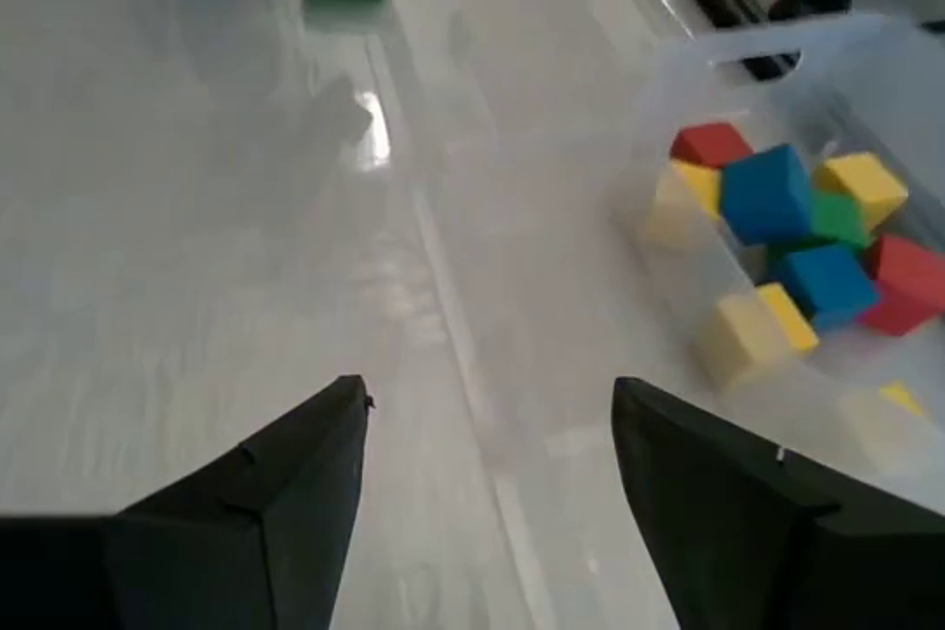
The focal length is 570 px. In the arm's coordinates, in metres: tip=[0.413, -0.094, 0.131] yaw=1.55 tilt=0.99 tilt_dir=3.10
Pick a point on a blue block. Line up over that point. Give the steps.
Blue block: at (765, 184)
Going straight down, the gripper lands at: (447, 562)
Offset right in the picture ~ 0.141 m
Offset up in the picture ~ 0.144 m
Picture right, in the arm's axes = (cos(yaw), sin(yaw)) = (cos(1.55), sin(1.55)) = (0.021, 1.000)
Picture up, in the arm's axes = (-sin(yaw), cos(yaw)) = (-1.000, 0.021)
Move = offset right * picture right + offset up * picture up = 0.141 * (0.021, 1.000) + 0.144 * (-1.000, 0.021) = (-0.141, 0.144) m
Goal = tip + move = (0.413, -0.094) + (-0.141, 0.144) = (0.272, 0.050) m
Length of the move = sqrt((-0.141)**2 + 0.144**2) = 0.202 m
Lined up already (within 0.02 m)? 0.202 >= 0.02, so no
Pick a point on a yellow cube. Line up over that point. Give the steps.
Yellow cube: at (854, 175)
Going straight down, the gripper lands at: (447, 562)
Offset right in the picture ~ 0.203 m
Offset up in the picture ~ 0.168 m
Picture right, in the arm's axes = (cos(yaw), sin(yaw)) = (cos(1.55), sin(1.55)) = (0.021, 1.000)
Picture up, in the arm's axes = (-sin(yaw), cos(yaw)) = (-1.000, 0.021)
Move = offset right * picture right + offset up * picture up = 0.203 * (0.021, 1.000) + 0.168 * (-1.000, 0.021) = (-0.164, 0.207) m
Goal = tip + move = (0.413, -0.094) + (-0.164, 0.207) = (0.249, 0.113) m
Length of the move = sqrt((-0.164)**2 + 0.207**2) = 0.264 m
Lined up already (within 0.02 m)? 0.264 >= 0.02, so no
